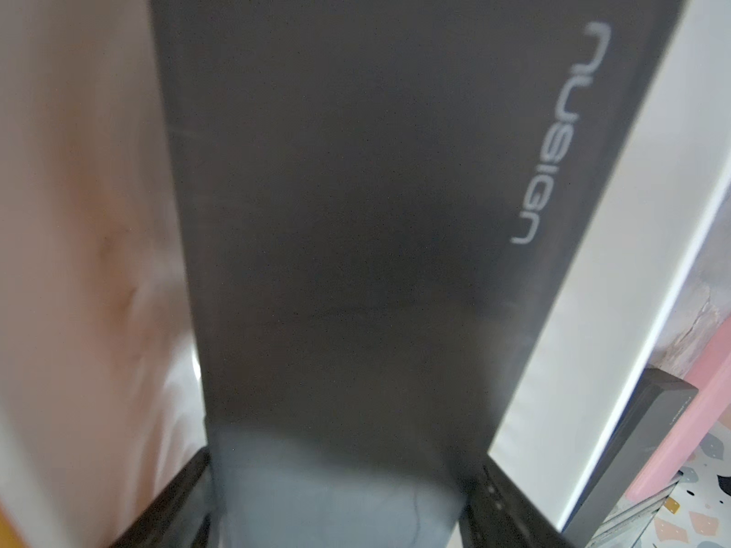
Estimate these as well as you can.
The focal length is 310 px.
Query: Distance between pixel (481, 464) and pixel (635, 482) please
Give it in inches. Just the number.
Result: 16.4
Query: From pixel (696, 302), how far is pixel (202, 515)? Give it in inches. Just the number.
Result: 14.5
Query: Which is farther from the spot the photo was taken from, pixel (635, 482) or pixel (202, 515)?
Result: pixel (635, 482)
Query: Could you work out the distance between pixel (240, 446) and pixel (685, 438)? Give it in inches. Just the number.
Result: 18.4
Query: What distance separates pixel (685, 438) from the camera? Give it in inches. Just the number.
Result: 13.5
Query: Please report the distance between the lens and pixel (696, 302). Give it in inches. Just the number.
Result: 10.7
